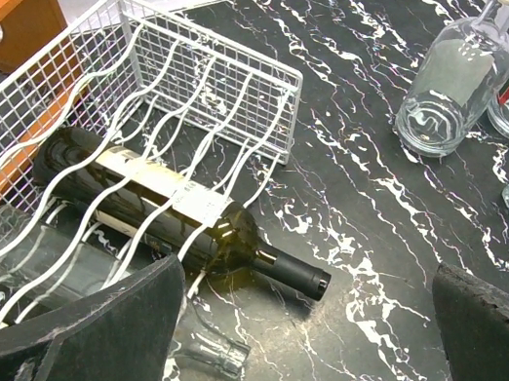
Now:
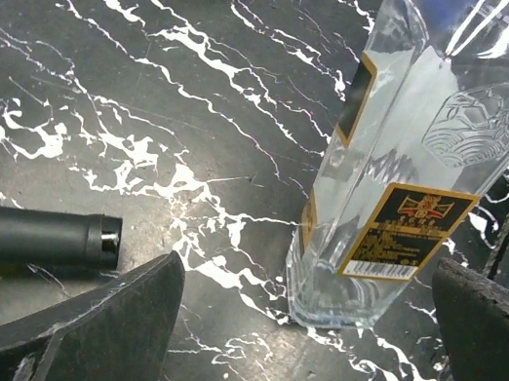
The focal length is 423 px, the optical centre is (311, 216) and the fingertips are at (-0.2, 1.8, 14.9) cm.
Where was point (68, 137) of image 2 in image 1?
[311, 225]
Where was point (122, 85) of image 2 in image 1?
[347, 204]
